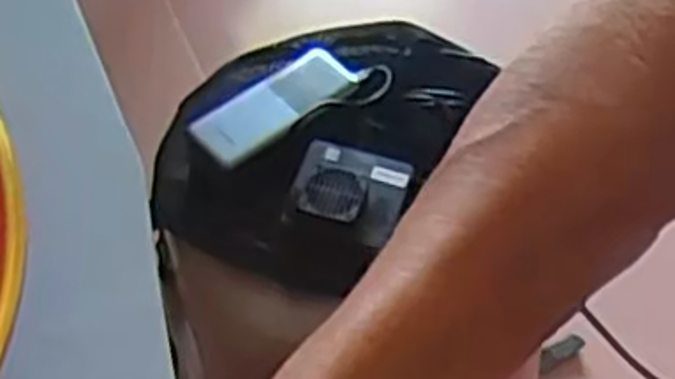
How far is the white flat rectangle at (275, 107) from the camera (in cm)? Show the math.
Edge pixels: (204, 150), (340, 62)
True size ~ 11.9 cm
Apparent size = sqrt((340 - 204)**2 + (150 - 62)**2) = 162 px
Focal length ~ 1090 px
Distance from the camera = focal length * true size / apparent size = 1090 * 11.9 / 162 = 80.1 cm
